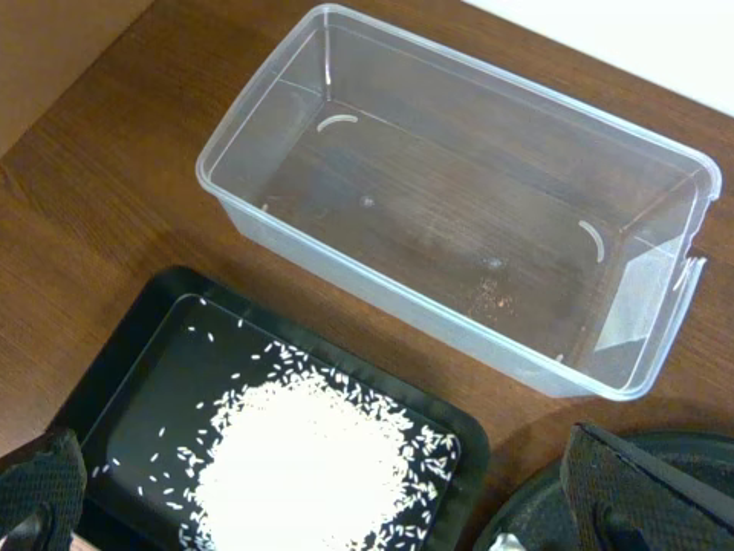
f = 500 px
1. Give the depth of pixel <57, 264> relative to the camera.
40.3 cm from the camera.
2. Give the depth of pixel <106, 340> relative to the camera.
38.2 cm from the camera.
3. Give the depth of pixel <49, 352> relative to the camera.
37.6 cm from the camera.
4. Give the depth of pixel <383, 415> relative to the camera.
37.3 cm from the camera.
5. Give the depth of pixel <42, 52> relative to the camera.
42.9 cm from the camera.
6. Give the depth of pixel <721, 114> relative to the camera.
49.3 cm from the camera.
